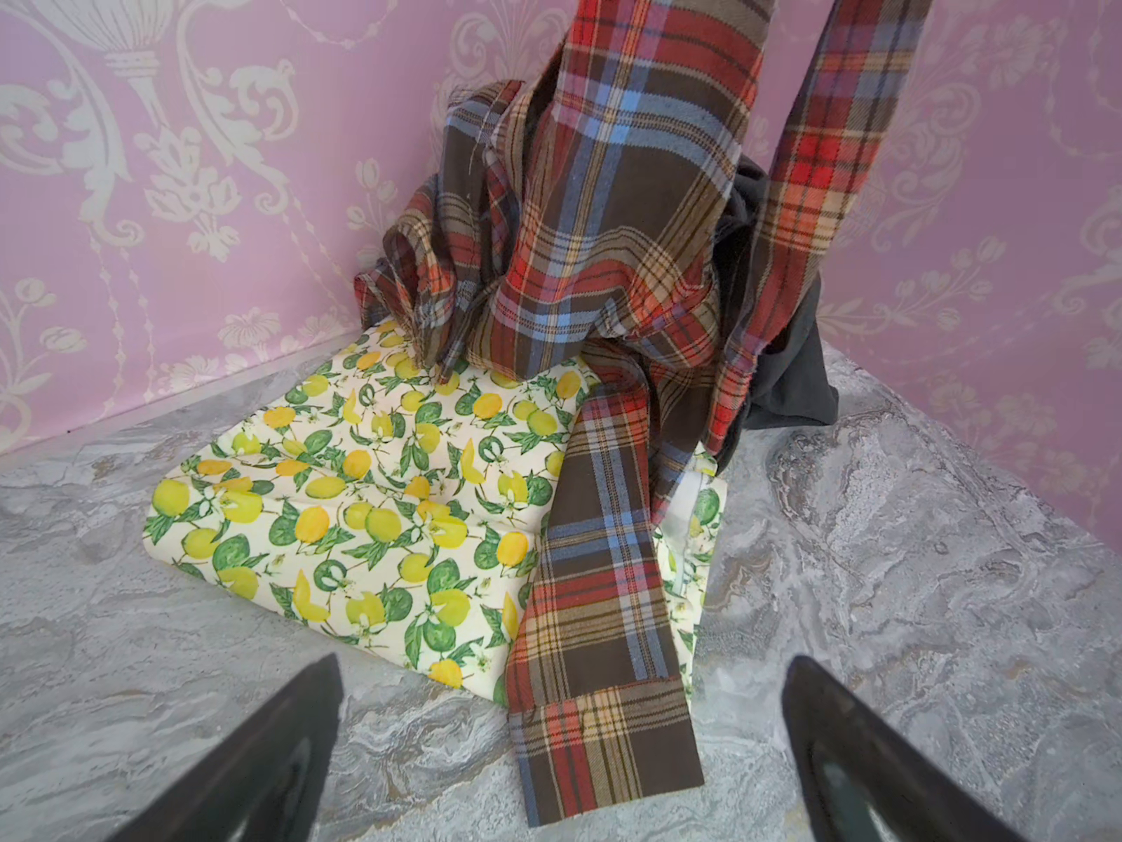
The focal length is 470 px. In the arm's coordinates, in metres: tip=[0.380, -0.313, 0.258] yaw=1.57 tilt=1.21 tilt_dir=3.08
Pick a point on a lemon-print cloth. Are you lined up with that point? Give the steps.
Lemon-print cloth: pixel (360, 502)
Spot straight below the gripper: (497, 808)
Offset right in the image ≈ -0.107 m
Offset up in the image ≈ 0.151 m
Image right, in the arm's axes = (cos(yaw), sin(yaw)) = (cos(1.57), sin(1.57)) = (0.001, 1.000)
Image up, in the arm's axes = (-sin(yaw), cos(yaw)) = (-1.000, 0.001)
Move = offset right × image right + offset up × image up = -0.107 × (0.001, 1.000) + 0.151 × (-1.000, 0.001) = (-0.151, -0.107) m
Target = tip + move = (0.380, -0.313) + (-0.151, -0.107) = (0.229, -0.420) m
Length of the move = √((-0.151)² + (-0.107)²) = 0.185 m
Lined up (within 0.02 m)? 0.185 ≥ 0.02, so no
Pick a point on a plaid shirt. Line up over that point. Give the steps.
Plaid shirt: pixel (592, 241)
Spot straight below the gripper: (497, 808)
Offset right in the image ≈ 0.021 m
Offset up in the image ≈ 0.192 m
Image right, in the arm's axes = (cos(yaw), sin(yaw)) = (cos(1.57), sin(1.57)) = (0.001, 1.000)
Image up, in the arm's axes = (-sin(yaw), cos(yaw)) = (-1.000, 0.001)
Move = offset right × image right + offset up × image up = 0.021 × (0.001, 1.000) + 0.192 × (-1.000, 0.001) = (-0.192, 0.021) m
Target = tip + move = (0.380, -0.313) + (-0.192, 0.021) = (0.188, -0.292) m
Length of the move = √((-0.192)² + 0.021²) = 0.193 m
Already lined up (within 0.02 m)? 0.193 ≥ 0.02, so no
